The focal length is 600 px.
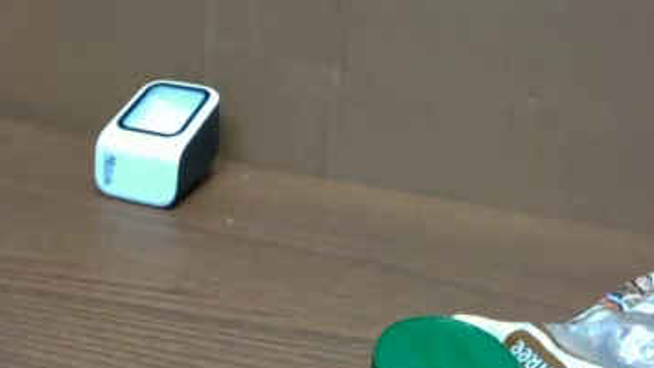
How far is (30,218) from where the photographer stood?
20.58 inches

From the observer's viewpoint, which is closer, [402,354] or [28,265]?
[402,354]

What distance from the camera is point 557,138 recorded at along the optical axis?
23.19 inches

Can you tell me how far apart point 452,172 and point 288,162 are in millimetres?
180

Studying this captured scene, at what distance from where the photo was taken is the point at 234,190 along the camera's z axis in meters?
0.613

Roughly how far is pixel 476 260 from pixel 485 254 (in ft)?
0.044

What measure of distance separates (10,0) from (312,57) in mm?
392

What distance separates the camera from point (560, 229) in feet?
1.937

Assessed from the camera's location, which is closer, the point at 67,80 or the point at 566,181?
the point at 566,181

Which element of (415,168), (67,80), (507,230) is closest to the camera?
(507,230)

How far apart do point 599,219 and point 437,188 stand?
6.28 inches

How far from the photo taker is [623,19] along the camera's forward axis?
53.6 cm

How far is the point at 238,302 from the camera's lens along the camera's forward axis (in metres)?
0.435

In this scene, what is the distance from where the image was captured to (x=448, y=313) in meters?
0.447

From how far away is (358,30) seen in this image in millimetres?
602

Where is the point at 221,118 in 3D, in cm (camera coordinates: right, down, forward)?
(-12.1, -7.5, 68.0)

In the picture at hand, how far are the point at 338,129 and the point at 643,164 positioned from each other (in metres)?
0.295

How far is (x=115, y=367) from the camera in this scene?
36.1cm

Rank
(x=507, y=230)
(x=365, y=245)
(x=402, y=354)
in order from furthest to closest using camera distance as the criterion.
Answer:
1. (x=507, y=230)
2. (x=365, y=245)
3. (x=402, y=354)

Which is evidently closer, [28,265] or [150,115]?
[28,265]

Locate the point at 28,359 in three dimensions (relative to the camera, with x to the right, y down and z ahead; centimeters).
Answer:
(-18.6, 11.0, 35.8)

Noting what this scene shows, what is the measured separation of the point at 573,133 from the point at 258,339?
368 mm

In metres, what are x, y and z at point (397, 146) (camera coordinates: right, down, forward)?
(0.072, -0.039, 0.636)
